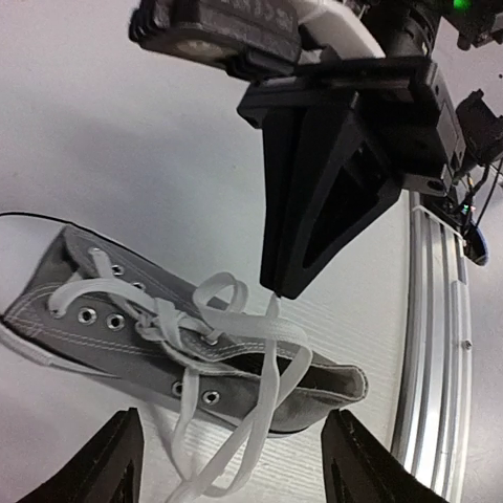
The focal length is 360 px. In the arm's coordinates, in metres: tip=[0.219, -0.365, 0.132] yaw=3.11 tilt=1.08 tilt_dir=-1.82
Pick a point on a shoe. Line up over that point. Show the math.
Shoe: at (63, 293)
Spot straight below the gripper: (158, 438)
Offset right in the picture: about -0.065 m
Offset up in the picture: about 0.060 m
Picture right, in the arm's axes = (cos(yaw), sin(yaw)) = (cos(3.11), sin(3.11)) = (-1.000, 0.032)
Picture up, in the arm's axes = (-sin(yaw), cos(yaw)) = (-0.032, -1.000)
Move = offset right * picture right + offset up * picture up = -0.065 * (-1.000, 0.032) + 0.060 * (-0.032, -1.000) = (0.063, -0.062) m
Goal = tip + move = (0.219, -0.365) + (0.063, -0.062) = (0.282, -0.427) m
Distance to move = sqrt(0.063^2 + (-0.062)^2) = 0.088 m
Lined up already (within 0.02 m)? 0.088 >= 0.02, so no
